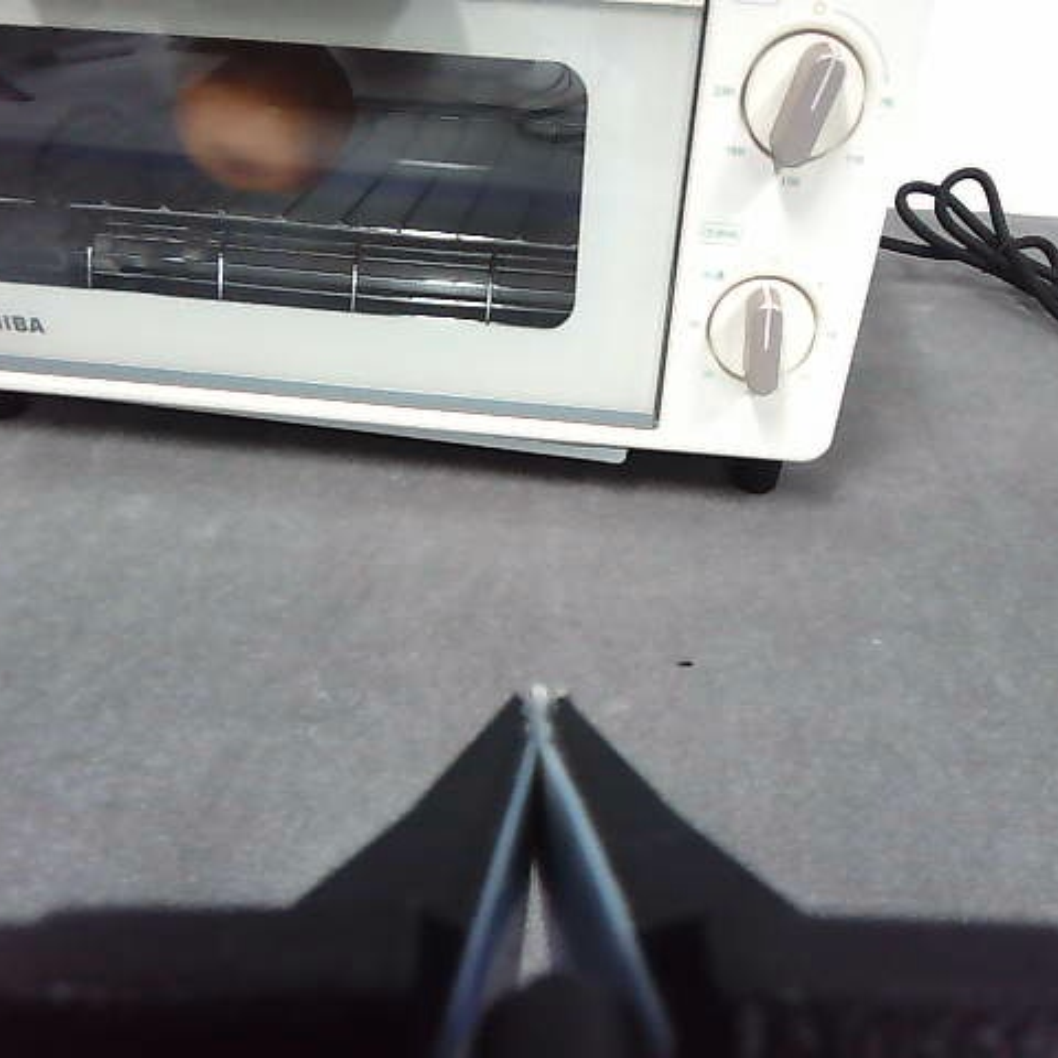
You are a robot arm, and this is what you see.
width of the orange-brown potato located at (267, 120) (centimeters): 5.8
